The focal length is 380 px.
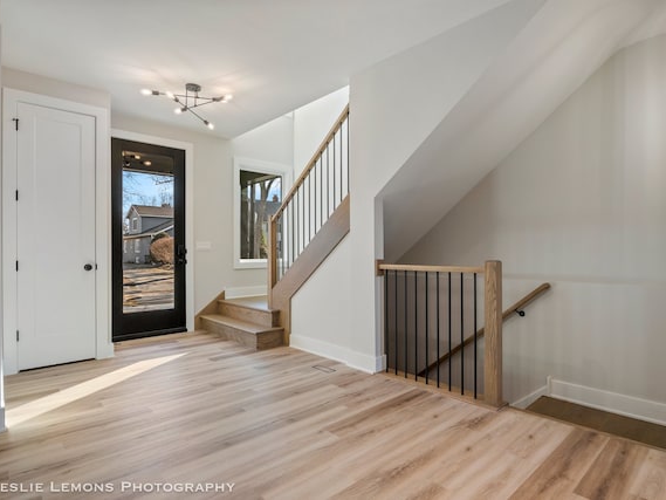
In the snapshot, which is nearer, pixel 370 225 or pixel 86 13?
pixel 86 13

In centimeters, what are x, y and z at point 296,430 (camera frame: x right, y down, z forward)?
(-22, 109, 233)

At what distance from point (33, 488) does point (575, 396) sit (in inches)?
160

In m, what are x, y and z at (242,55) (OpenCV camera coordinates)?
(-0.72, -1.56, 3.11)

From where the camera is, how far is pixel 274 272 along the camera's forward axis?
4629 mm

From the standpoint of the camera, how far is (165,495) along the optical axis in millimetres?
1728

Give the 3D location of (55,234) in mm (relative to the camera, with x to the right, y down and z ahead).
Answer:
(-2574, -142, 3674)

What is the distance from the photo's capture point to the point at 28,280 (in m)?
3.56

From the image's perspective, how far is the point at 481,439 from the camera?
85.9 inches

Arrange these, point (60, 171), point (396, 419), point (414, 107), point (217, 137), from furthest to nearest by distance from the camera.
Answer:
1. point (217, 137)
2. point (60, 171)
3. point (414, 107)
4. point (396, 419)

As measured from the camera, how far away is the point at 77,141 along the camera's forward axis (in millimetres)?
3770

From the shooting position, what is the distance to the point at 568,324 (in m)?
3.59

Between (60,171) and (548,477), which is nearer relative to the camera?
(548,477)

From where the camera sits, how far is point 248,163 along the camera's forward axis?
578 cm

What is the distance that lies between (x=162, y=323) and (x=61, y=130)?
2.43 m

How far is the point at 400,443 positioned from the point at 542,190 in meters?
2.90

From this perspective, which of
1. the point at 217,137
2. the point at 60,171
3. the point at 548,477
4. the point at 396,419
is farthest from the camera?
the point at 217,137

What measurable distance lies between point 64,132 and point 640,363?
18.2ft

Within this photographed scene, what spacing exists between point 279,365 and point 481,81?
9.49 ft

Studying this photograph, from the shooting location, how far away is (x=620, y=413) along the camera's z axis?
326 centimetres

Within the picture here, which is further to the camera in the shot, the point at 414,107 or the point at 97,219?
the point at 97,219

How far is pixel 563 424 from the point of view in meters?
2.36

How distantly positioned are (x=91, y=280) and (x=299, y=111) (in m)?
3.85
